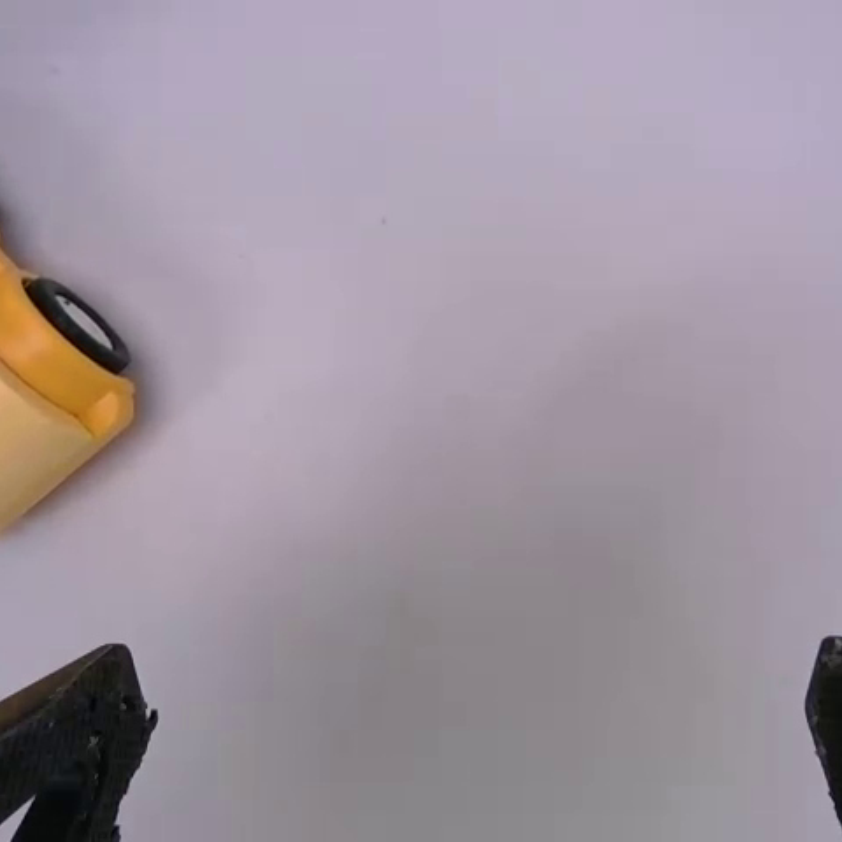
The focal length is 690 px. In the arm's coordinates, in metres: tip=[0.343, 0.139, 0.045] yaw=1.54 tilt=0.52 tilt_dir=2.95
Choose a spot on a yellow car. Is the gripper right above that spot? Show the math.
Yellow car: pixel (20, 390)
Spot straight below the gripper: (450, 585)
Gap right in the picture ≈ -0.085 m
Gap up in the picture ≈ 0.045 m
Picture right, in the arm's axes = (cos(yaw), sin(yaw)) = (cos(1.54), sin(1.54)) = (0.031, 1.000)
Picture up, in the arm's axes = (-sin(yaw), cos(yaw)) = (-1.000, 0.031)
Move = gap right × picture right + gap up × picture up = -0.085 × (0.031, 1.000) + 0.045 × (-1.000, 0.031) = (-0.048, -0.084) m
New position = tip + move = (0.343, 0.139) + (-0.048, -0.084) = (0.295, 0.055) m
Length of the move = √((-0.048)² + (-0.084)²) = 0.097 m
Lined up (within 0.02 m)? 0.097 ≥ 0.02, so no
